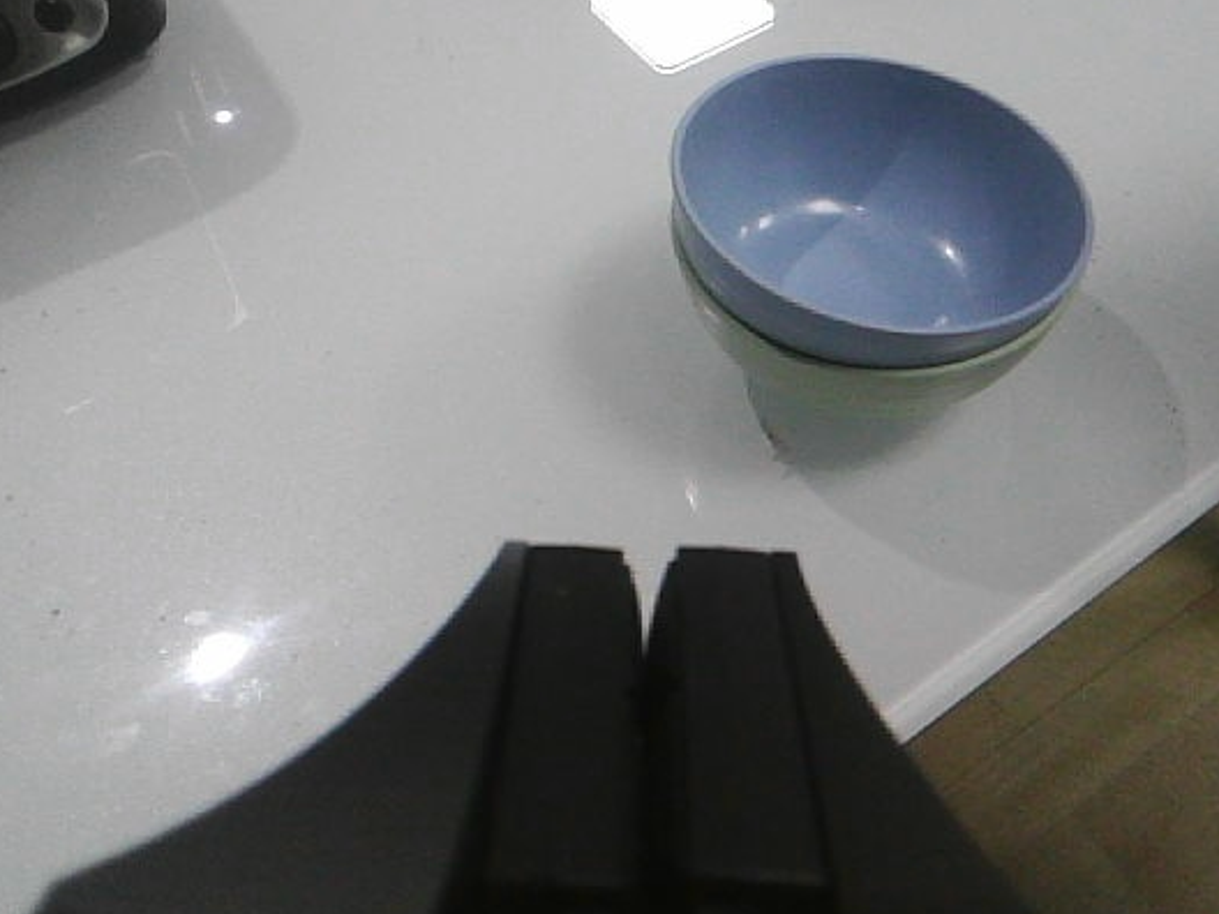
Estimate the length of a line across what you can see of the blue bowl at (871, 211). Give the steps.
Real size ≈ 13.3 cm
Edge pixels: (675, 212), (1088, 212)
Size in the image = 1088 − 675 = 413 px
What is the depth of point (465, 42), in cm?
53.7
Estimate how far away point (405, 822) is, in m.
0.07
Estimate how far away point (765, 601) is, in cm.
10.6
